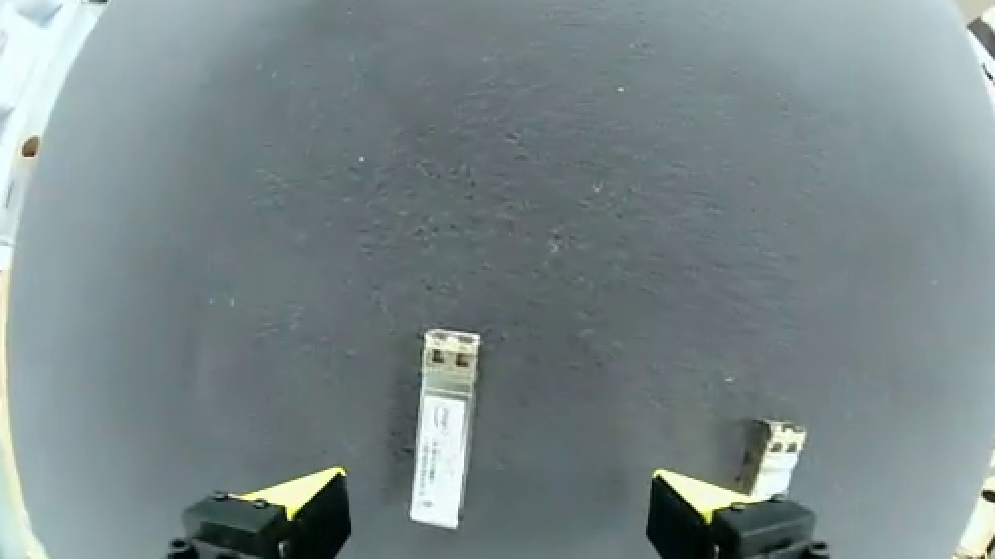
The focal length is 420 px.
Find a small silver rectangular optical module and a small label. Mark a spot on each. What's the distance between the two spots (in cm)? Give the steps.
Small silver rectangular optical module: pixel (448, 359), depth ≈ 10.6 cm
Small label: pixel (441, 443), depth ≈ 10.6 cm
Difference across the image ≈ 2.2 cm
Depth difference = 10.6 - 10.6 = 0.0 cm
Distance = √(difference across the image² + depth difference²) = √(2.2² + 0.0²) = 2.2 cm
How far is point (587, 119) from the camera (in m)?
0.111
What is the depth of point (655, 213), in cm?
10.9
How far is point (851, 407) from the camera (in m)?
0.103
